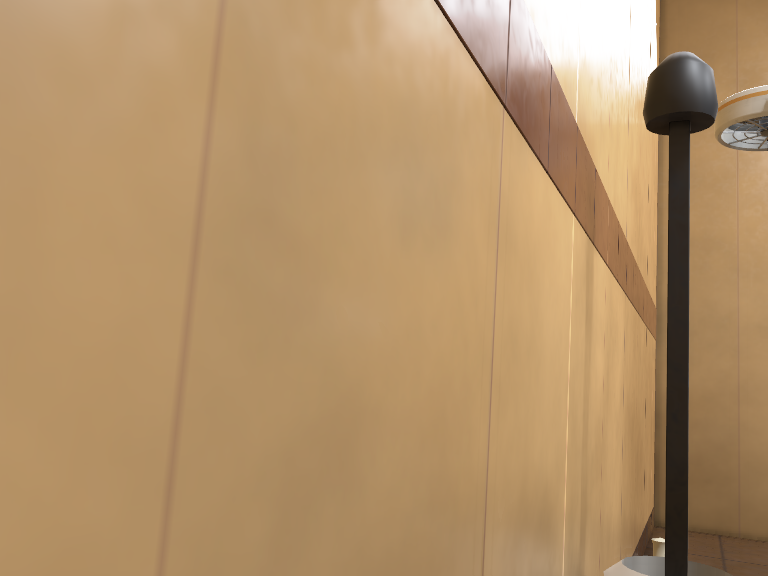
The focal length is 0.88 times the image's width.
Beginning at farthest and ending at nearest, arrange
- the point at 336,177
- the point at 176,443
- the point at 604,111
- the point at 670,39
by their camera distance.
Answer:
the point at 670,39 → the point at 604,111 → the point at 336,177 → the point at 176,443

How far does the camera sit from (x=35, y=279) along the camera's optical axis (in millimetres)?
188

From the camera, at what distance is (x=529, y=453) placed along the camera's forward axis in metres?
0.742

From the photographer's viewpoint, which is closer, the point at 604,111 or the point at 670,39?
the point at 604,111

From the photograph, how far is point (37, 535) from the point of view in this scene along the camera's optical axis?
7.43 inches

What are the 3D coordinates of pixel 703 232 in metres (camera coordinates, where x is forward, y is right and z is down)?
(2.944, 1.389, -0.241)

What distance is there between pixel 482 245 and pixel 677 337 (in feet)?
1.851

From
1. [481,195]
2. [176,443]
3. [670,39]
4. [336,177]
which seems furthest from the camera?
[670,39]

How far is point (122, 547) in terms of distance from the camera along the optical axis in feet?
0.711

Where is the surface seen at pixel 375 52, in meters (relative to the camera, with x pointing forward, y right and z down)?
(0.385, -0.005, -0.134)

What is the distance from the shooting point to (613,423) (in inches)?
58.33

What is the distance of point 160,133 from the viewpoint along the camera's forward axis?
9.11 inches

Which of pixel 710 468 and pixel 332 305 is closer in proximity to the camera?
pixel 332 305

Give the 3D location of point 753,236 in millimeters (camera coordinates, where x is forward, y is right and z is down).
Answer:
(2860, 1561, -218)

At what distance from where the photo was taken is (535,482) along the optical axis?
76.9cm

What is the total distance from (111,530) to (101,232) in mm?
93

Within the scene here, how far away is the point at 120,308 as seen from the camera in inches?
8.49

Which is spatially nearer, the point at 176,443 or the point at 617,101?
the point at 176,443

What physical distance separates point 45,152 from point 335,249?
0.169 meters

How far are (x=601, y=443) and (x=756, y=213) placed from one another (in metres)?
2.048

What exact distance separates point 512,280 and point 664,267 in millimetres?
2570

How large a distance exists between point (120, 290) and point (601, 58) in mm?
1252

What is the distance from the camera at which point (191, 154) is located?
0.806 ft
